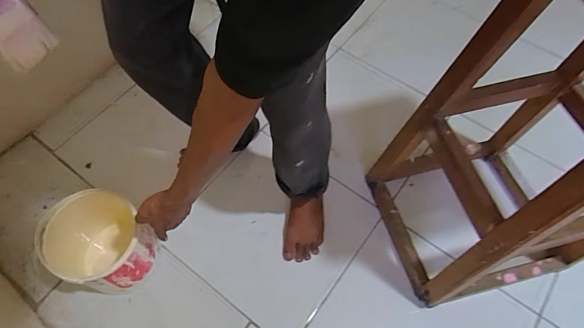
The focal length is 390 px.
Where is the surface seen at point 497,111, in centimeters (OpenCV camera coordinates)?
(46.1, -11.9, 88.4)

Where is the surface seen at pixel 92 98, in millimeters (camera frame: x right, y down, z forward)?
(-539, -175, 1037)

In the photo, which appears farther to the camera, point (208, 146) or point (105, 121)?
point (105, 121)

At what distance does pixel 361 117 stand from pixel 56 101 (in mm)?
844

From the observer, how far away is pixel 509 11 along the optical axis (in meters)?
0.493

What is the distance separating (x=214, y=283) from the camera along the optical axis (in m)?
0.853

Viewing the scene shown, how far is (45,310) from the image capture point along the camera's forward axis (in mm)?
819

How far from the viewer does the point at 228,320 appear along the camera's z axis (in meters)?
0.817

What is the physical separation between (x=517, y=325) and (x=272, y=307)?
52.6 cm

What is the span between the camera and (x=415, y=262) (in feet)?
2.785

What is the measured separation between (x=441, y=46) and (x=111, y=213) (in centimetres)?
102.1

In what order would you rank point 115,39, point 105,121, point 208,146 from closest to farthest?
point 208,146 → point 115,39 → point 105,121

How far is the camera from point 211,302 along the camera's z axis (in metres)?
0.834

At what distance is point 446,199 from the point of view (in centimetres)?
91.9

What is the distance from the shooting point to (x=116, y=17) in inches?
23.44

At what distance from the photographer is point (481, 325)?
88.6 cm

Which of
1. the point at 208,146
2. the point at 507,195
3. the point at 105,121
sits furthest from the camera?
the point at 105,121

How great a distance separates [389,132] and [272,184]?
39.6cm

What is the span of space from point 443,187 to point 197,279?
0.607 metres

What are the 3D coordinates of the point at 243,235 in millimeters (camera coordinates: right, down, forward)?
(-112, 168, 904)

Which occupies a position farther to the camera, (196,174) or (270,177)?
(270,177)

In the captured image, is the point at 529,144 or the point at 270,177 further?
the point at 529,144

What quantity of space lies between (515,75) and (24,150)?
112.7cm
